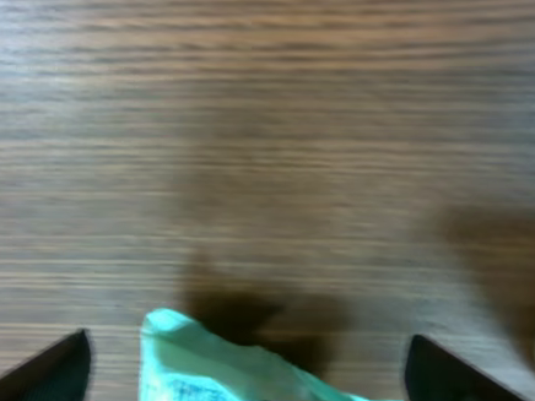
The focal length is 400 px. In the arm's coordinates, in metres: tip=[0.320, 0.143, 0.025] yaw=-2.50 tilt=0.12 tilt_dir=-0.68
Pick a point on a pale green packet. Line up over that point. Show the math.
Pale green packet: pixel (217, 384)
Where the gripper would land: (251, 280)
Error right in the image ~ -0.009 m
Error up in the image ~ -0.016 m
Image right, in the arm's axes = (cos(yaw), sin(yaw)) = (cos(-2.50), sin(-2.50)) = (-0.801, -0.598)
Image up, in the arm's axes = (-sin(yaw), cos(yaw)) = (0.598, -0.801)
Move = error right * image right + error up * image up = -0.009 * (-0.801, -0.598) + (-0.016) * (0.598, -0.801) = (-0.002, 0.018) m
Goal = tip + move = (0.320, 0.143) + (-0.002, 0.018) = (0.318, 0.161) m
Distance to move = sqrt((-0.002)**2 + 0.018**2) = 0.018 m
Lined up already (within 0.02 m)? 0.018 < 0.02, so yes
